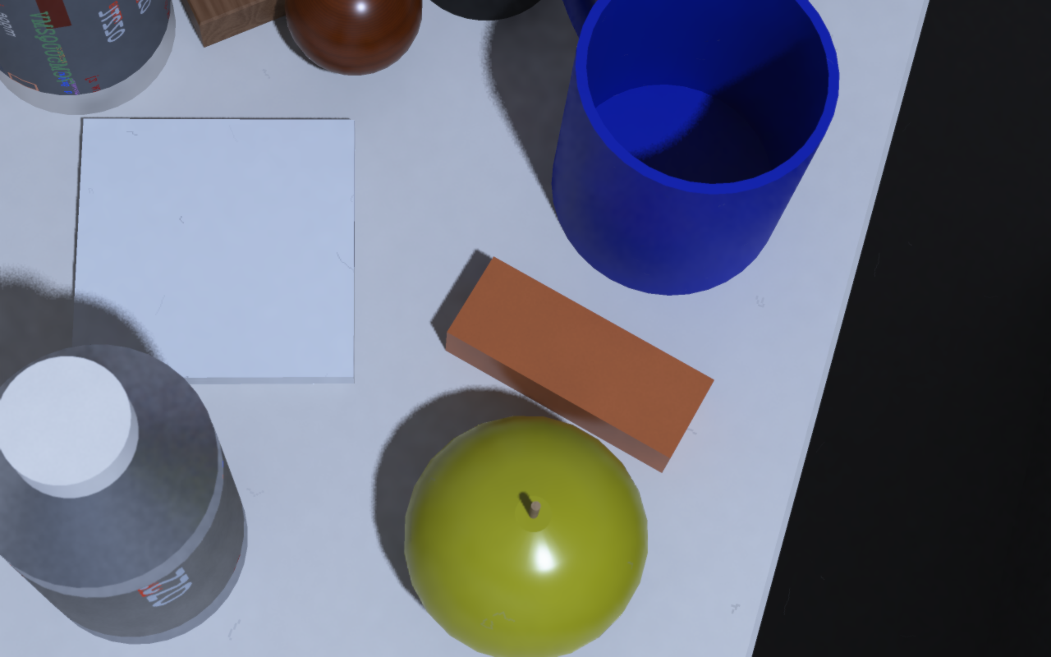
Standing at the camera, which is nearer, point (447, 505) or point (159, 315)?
point (447, 505)

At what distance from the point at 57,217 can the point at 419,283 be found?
0.114m

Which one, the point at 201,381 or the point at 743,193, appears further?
the point at 201,381

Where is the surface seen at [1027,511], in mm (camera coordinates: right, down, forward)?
(368, 134, 1385)

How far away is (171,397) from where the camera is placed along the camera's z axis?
46.1 centimetres

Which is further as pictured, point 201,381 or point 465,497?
point 201,381

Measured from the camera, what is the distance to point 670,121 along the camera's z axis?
60.2cm

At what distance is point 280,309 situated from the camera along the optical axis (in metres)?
0.571

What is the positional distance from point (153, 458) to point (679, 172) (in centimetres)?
21.9

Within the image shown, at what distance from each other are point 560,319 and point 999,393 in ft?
3.112

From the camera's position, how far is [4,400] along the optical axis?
425mm

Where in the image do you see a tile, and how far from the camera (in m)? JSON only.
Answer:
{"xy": [220, 246], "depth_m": 0.576}

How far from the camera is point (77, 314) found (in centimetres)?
56.7

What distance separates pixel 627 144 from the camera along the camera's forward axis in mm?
599

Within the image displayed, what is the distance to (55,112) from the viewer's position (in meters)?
0.593

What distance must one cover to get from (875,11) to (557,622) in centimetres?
24.3

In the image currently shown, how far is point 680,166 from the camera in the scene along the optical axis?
597mm

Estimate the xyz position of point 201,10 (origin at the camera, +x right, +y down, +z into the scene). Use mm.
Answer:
(-101, -99, 589)
